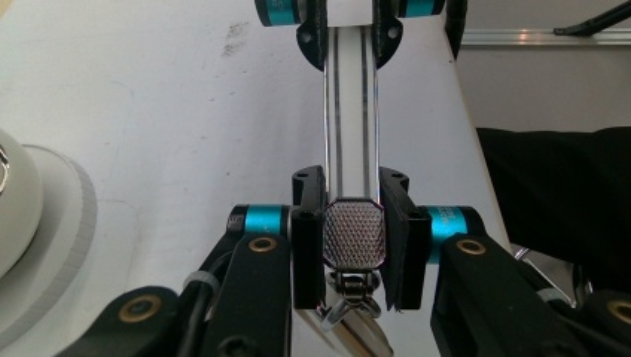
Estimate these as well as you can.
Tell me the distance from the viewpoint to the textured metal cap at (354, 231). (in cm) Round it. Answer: 9
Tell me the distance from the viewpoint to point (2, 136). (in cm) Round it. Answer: 20
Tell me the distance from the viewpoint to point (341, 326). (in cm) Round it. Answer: 9
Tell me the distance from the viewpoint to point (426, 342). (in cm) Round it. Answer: 20
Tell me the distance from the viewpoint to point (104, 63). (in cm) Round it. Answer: 33
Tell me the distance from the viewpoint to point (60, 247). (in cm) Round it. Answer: 23
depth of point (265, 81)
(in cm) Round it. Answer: 30
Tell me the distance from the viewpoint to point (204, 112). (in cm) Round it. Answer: 29
